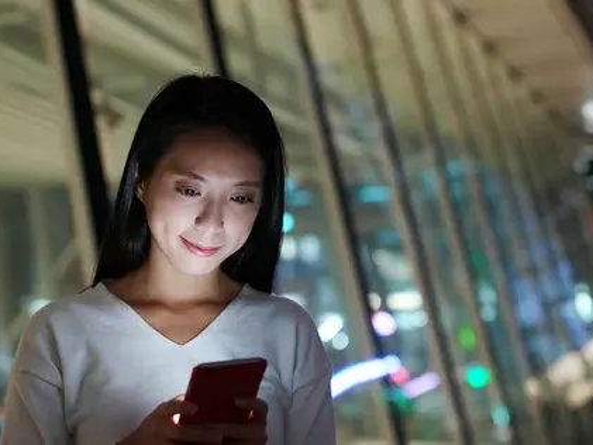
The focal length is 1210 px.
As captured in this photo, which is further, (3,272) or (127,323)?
(3,272)

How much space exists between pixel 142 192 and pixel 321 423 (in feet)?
1.43

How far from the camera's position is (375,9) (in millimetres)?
7076

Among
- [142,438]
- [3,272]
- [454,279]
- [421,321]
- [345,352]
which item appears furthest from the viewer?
[454,279]

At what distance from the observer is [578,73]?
1210 cm

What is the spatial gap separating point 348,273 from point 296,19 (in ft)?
3.85

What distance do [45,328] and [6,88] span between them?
168 centimetres

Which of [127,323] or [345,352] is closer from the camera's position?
[127,323]

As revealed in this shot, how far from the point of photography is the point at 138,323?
169 cm

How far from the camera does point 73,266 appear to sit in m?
3.13

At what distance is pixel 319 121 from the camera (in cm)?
506

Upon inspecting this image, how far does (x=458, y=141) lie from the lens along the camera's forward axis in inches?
328

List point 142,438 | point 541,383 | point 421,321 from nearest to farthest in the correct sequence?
point 142,438, point 421,321, point 541,383

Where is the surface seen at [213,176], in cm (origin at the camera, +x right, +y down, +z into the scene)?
(-11, -6, 167)

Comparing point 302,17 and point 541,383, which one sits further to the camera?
point 541,383

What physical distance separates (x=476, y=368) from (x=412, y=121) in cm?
154

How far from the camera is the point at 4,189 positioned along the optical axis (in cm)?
366

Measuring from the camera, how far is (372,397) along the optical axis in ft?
15.9

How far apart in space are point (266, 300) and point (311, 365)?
0.12 m

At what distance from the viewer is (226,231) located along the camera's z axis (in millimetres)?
1703

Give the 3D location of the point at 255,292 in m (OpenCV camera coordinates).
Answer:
(-0.06, 0.10, 1.83)

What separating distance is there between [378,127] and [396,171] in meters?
0.25

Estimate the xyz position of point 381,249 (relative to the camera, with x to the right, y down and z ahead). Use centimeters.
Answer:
(40, 13, 580)
